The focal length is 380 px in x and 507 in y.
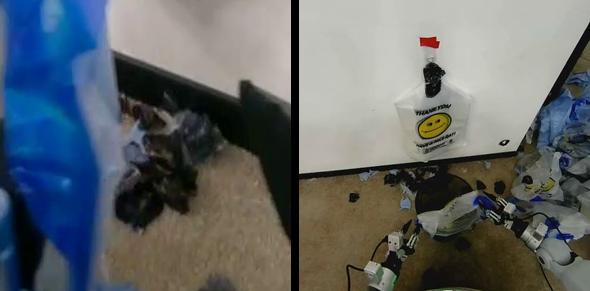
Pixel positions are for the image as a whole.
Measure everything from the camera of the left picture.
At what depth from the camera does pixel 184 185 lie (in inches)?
17.50

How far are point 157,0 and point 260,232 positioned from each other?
9.80 inches

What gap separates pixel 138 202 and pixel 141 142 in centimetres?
7.1

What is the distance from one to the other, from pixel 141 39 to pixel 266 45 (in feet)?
0.569

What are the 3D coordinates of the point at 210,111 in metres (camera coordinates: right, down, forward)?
(0.084, -0.034, 0.494)

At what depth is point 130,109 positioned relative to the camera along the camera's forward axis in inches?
21.37

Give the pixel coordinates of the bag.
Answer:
[52, 115]

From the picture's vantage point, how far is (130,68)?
0.546m

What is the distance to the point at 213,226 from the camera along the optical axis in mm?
413

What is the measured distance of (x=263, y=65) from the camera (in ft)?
1.445

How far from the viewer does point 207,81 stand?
493 mm

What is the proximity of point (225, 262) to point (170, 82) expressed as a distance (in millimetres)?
204

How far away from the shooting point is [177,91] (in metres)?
0.513

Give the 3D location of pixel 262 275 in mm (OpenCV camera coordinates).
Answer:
(111, 92, 375)

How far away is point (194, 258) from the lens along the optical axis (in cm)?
38.9
